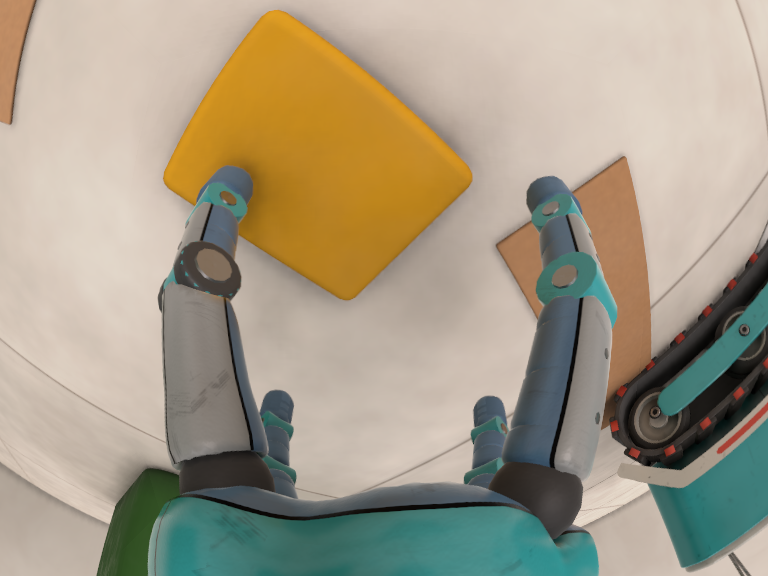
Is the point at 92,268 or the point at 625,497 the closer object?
the point at 92,268

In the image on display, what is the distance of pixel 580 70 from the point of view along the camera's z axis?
108mm

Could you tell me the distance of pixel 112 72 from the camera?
87 mm

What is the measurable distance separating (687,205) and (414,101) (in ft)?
0.651

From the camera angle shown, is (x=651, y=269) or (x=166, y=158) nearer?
(x=166, y=158)

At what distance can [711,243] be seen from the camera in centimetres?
17.5

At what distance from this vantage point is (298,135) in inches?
3.99

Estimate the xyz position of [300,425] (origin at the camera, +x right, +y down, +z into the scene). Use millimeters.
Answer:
(-67, 110, 243)

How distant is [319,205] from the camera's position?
0.118 meters

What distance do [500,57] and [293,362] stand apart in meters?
0.197

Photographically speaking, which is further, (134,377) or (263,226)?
(134,377)

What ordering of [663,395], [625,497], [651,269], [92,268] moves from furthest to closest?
[625,497]
[663,395]
[651,269]
[92,268]

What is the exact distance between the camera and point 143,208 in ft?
0.420

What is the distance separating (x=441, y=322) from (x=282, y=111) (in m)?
0.139

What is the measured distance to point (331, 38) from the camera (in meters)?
0.099

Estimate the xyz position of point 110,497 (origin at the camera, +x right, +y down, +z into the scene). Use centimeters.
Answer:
(-58.8, 45.0, 43.4)

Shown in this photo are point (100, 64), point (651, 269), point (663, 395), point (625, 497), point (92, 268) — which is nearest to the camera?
point (100, 64)

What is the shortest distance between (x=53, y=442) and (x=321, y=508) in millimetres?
606

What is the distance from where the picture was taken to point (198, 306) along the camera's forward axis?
53 mm

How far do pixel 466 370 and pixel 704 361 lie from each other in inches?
10.04

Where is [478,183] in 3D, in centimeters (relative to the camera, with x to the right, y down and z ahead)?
(4.3, -4.7, 14.0)

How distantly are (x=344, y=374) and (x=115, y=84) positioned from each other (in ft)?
0.682

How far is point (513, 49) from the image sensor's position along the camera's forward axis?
0.104 metres
